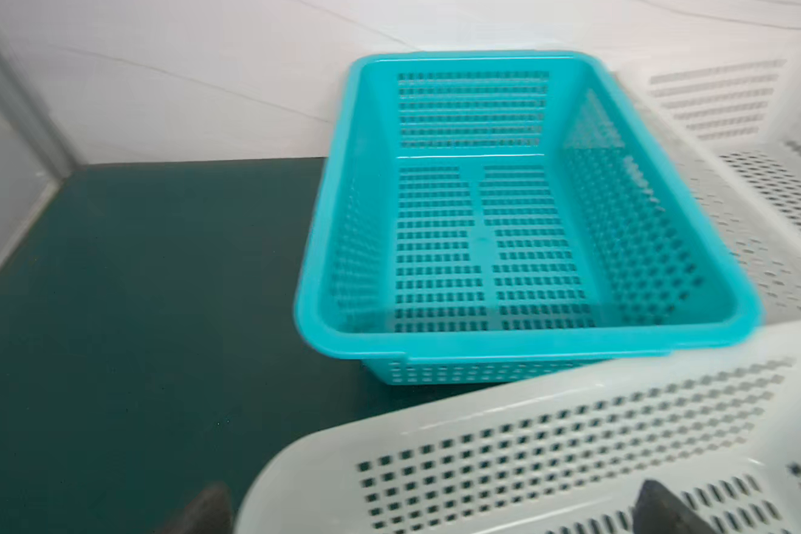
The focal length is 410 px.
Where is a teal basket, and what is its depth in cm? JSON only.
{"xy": [516, 248], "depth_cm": 39.8}
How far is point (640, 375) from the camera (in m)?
0.21
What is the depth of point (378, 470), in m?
0.20
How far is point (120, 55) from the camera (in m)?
0.43
